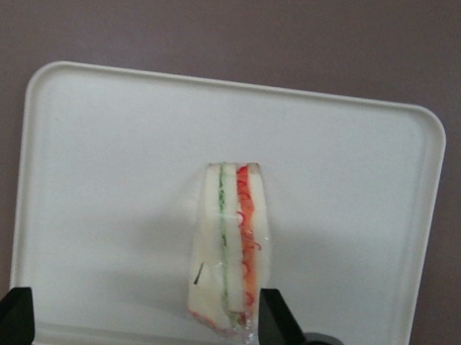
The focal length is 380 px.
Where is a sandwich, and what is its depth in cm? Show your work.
Pixel: (232, 245)
Edges: (222, 333), (238, 164)
Apparent size = √((238 − 222)² + (333 − 164)²) = 170 px
True size ≈ 14.4 cm
Distance from the camera = focal length × true size / apparent size = 380 × 14.4 / 170 = 32.2 cm
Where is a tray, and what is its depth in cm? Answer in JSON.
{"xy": [106, 176], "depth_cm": 35.5}
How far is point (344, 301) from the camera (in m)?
0.36
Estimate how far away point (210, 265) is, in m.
0.32
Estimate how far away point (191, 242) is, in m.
0.36
